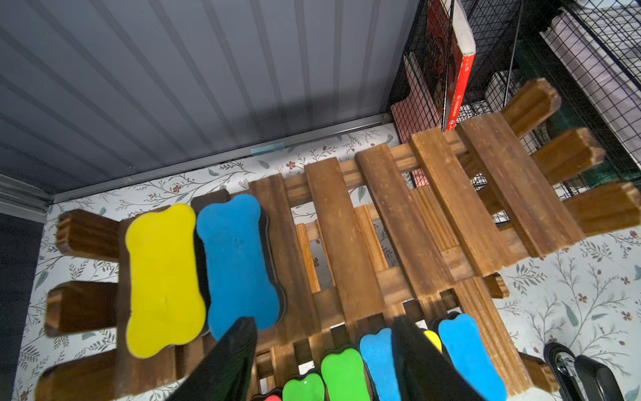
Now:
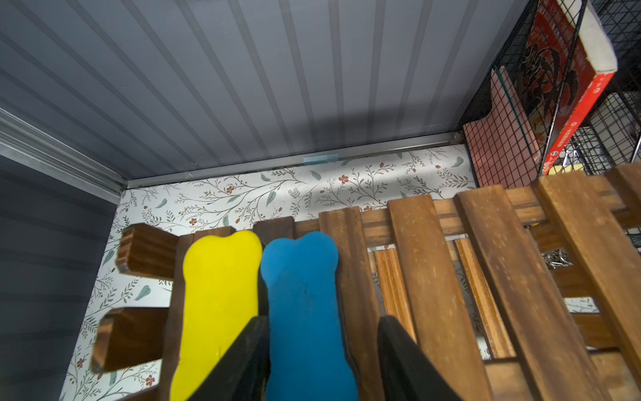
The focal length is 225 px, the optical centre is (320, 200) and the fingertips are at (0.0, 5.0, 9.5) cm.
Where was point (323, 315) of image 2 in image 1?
[251, 254]
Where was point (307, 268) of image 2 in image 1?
[235, 221]
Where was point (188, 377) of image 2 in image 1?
[140, 324]
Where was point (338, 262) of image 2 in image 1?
[262, 215]
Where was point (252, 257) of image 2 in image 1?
[188, 224]
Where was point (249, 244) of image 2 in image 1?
[184, 213]
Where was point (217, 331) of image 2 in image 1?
[162, 285]
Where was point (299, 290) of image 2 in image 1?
[230, 239]
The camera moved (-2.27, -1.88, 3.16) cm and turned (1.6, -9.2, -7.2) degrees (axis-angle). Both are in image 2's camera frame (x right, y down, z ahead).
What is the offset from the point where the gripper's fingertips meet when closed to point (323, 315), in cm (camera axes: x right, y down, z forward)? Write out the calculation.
In image 1: (251, 254)
Lens distortion: small
Without the rotation = (251, 254) rotated by (-1.6, 9.2, 7.2) degrees = (282, 252)
Shift in y = 252 - 315 = -63 px
Pixels from centre = 252 - 200 = 52 px
Depth = (focal length * move down - pixels from centre * move ahead) / shift = (225 * (-1.88) - 52 * 3.16) / (-63) = (-423 - 164.32) / (-63) = -587.32 / (-63) = 9.3 cm
Right of the camera: about 0.1 cm
Down from the camera: about 4.5 cm
Offset = (right, down, depth) - fingertips = (0.1, 4.5, 9.3) - (0.0, 5.0, 9.5) = (0.1, -0.5, -0.2) cm
Between the fingers? yes
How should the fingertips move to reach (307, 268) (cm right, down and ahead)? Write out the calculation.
In image 1: (235, 221)
Lens distortion: small
Without the rotation = (235, 221) rotated by (-1.6, 9.2, 7.2) degrees = (272, 218)
Shift in y = 218 - 268 = -50 px
Pixels from centre = 218 - 200 = 18 px
Depth = (focal length * move down - pixels from centre * move ahead) / shift = (225 * (-1.88) - 18 * 3.16) / (-50) = (-423 - 56.88) / (-50) = -479.88 / (-50) = 9.6 cm
Right of the camera: about -0.5 cm
Down from the camera: about 2.7 cm
Offset = (right, down, depth) - fingertips = (-0.5, 2.7, 9.6) - (0.0, 5.0, 9.5) = (-0.5, -2.3, 0.1) cm
Between the fingers? no
